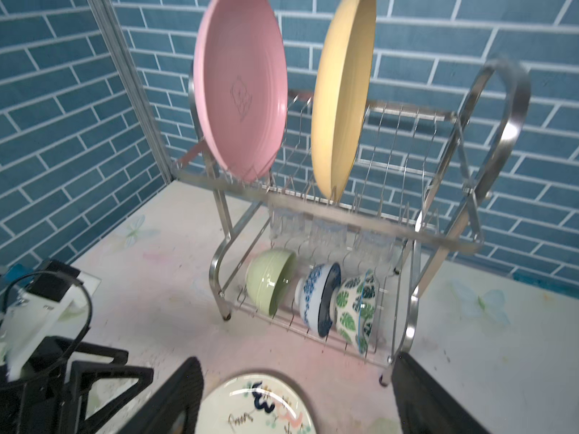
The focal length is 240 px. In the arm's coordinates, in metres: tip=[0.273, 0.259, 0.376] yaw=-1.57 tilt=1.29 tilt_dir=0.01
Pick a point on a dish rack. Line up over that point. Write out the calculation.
Dish rack: at (517, 109)
Where the gripper would land: below the image
Offset right in the image ≈ 0.182 m
Offset up in the image ≈ 0.170 m
Image right, in the arm's axes = (cos(yaw), sin(yaw)) = (cos(-1.57), sin(-1.57)) = (0.001, -1.000)
Image up, in the arm's axes = (-sin(yaw), cos(yaw)) = (1.000, 0.001)
Move = offset right · image right + offset up · image up = 0.182 · (0.001, -1.000) + 0.170 · (1.000, 0.001) = (0.170, -0.182) m
Target = tip + move = (0.273, 0.259) + (0.170, -0.182) = (0.443, 0.077) m
Length of the move = √(0.170² + (-0.182)²) = 0.249 m
Lined up before the move (within 0.02 m)? 0.249 ≥ 0.02, so no
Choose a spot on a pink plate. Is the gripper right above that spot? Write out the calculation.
Pink plate: at (241, 89)
Where the gripper would land: below the image
Offset right in the image ≈ -0.065 m
Offset up in the image ≈ 0.310 m
Image right, in the arm's axes = (cos(yaw), sin(yaw)) = (cos(-1.57), sin(-1.57)) = (0.001, -1.000)
Image up, in the arm's axes = (-sin(yaw), cos(yaw)) = (1.000, 0.001)
Move = offset right · image right + offset up · image up = -0.065 · (0.001, -1.000) + 0.310 · (1.000, 0.001) = (0.310, 0.065) m
Target = tip + move = (0.273, 0.259) + (0.310, 0.065) = (0.583, 0.324) m
Length of the move = √(0.310² + 0.065²) = 0.317 m
Lined up (within 0.02 m)? 0.317 ≥ 0.02, so no
